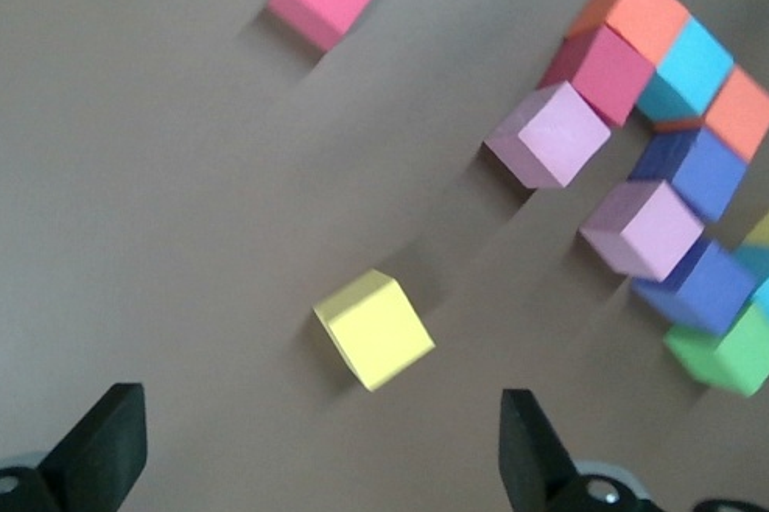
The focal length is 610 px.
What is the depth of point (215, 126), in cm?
47.8
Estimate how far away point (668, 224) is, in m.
0.506
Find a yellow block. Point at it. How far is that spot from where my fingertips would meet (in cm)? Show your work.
Where the fingertips would meet: pixel (324, 418), depth: about 16.4 cm
Yellow block: pixel (372, 330), depth: about 44.3 cm
Ahead = object depth - fingertip depth = 44.3 - 16.4 = 27.9 cm
Right of the fingertips: about 1.8 cm
Down from the fingertips: about 4.0 cm
Straight-line distance = sqrt(ahead^2 + right^2 + down^2) = sqrt(27.9^2 + 1.8^2 + 4.0^2) = 28.2 cm
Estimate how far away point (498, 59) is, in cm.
53.7
